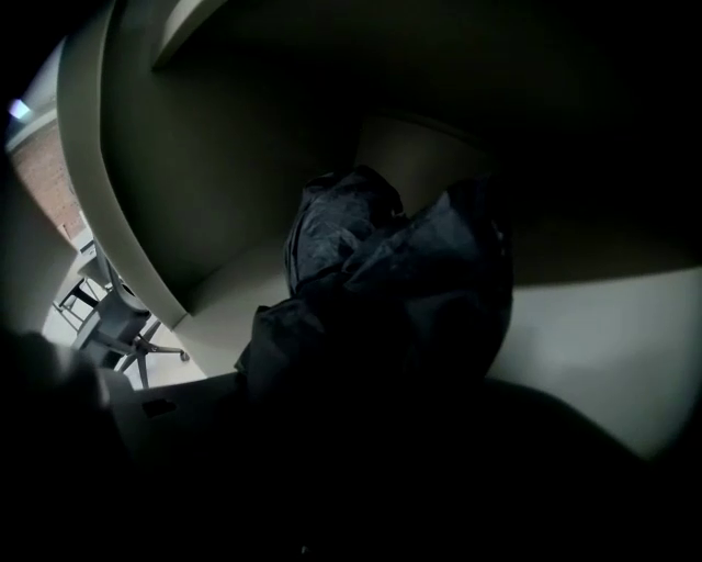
(1) Checking: how far is the spot at pixel (467, 155) from my camera right now? Measure in inches. Just the number.
Solution: 8.2
(2) What depth does the camera see the spot at pixel (368, 134) at? Measure in inches. Just the number.
Solution: 10.5
(3) Could you estimate how far the spot at pixel (409, 192) is from the camera? Measure in inches. Just the number.
Solution: 12.0
(4) How far does the camera sit from the spot at pixel (405, 182)? Measure in inches. Just the number.
Solution: 11.7
(5) What's the range from the camera to the spot at pixel (391, 170)? Measure in inches. Just the number.
Solution: 11.6
(6) distance from camera to the spot at pixel (420, 189)? Measure in inches. Just the number.
Solution: 11.5
